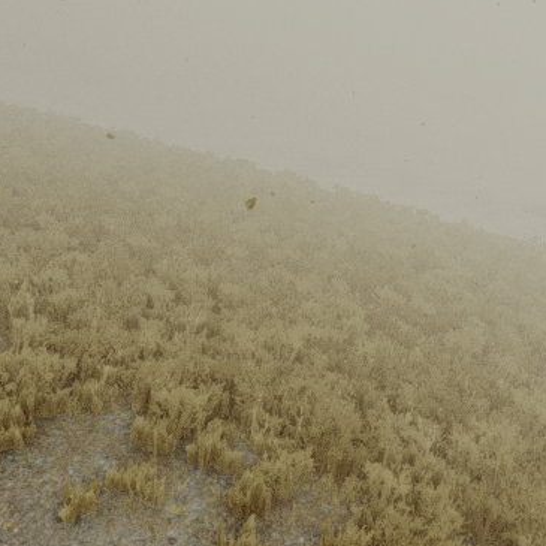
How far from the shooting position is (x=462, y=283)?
11.4 metres

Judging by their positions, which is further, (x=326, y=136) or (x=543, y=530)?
(x=326, y=136)

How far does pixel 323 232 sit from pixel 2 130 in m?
13.5

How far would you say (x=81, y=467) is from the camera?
15.6ft

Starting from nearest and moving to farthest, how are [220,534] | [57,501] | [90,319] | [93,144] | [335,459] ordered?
[220,534], [57,501], [335,459], [90,319], [93,144]

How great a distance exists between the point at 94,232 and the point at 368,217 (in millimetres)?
8834

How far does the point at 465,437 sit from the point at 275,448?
2135 mm

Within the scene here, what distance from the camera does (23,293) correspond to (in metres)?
7.19

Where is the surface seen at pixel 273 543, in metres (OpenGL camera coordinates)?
(0.02, -2.28, -4.30)

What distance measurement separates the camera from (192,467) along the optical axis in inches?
195

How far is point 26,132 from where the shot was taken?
18.4 metres

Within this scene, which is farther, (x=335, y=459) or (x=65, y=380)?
(x=65, y=380)

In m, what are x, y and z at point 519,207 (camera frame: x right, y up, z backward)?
(16.19, 4.37, -29.92)

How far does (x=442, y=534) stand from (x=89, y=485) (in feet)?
10.0

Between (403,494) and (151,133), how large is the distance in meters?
29.5

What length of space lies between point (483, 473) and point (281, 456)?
7.69ft

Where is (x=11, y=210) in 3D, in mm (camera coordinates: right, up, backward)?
(-5219, 1315, -9968)

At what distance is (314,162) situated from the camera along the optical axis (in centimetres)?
3197

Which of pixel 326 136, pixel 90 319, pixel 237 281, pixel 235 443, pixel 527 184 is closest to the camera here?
pixel 235 443

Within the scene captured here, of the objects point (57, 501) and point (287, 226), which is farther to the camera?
point (287, 226)

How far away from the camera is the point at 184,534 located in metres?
4.26

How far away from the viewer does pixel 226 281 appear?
353 inches

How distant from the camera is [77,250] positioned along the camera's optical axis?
9.23m
